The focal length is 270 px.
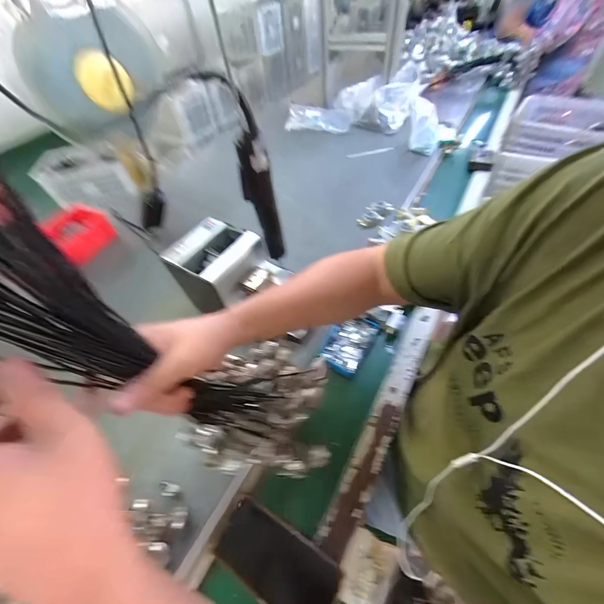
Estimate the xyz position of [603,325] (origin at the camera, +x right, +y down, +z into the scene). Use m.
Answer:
(0.189, 0.015, 0.171)

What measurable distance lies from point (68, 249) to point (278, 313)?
2.219 feet

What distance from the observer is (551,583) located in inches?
6.31

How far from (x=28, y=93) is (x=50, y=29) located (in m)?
0.20

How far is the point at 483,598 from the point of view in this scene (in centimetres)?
20.8

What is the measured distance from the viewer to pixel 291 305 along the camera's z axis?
0.31 meters

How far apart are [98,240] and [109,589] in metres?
0.78

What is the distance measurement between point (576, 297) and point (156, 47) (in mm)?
1203

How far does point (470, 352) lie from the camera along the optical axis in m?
0.27

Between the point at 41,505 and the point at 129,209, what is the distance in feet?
6.48

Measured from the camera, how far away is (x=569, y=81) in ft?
5.51

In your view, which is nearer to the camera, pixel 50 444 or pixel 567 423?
pixel 50 444

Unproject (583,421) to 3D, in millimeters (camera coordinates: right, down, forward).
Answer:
(178, 76, 172)

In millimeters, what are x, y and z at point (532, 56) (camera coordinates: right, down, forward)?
(1151, -1229, 1365)

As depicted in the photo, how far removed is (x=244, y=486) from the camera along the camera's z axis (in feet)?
1.30

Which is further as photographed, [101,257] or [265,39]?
[265,39]

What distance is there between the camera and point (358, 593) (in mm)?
408

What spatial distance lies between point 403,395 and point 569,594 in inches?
12.03

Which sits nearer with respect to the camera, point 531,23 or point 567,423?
point 567,423

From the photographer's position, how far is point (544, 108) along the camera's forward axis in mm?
1685

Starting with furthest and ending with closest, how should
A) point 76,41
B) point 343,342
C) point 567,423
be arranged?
1. point 76,41
2. point 343,342
3. point 567,423

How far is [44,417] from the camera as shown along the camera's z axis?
0.15 metres

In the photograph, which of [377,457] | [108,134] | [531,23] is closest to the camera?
[377,457]
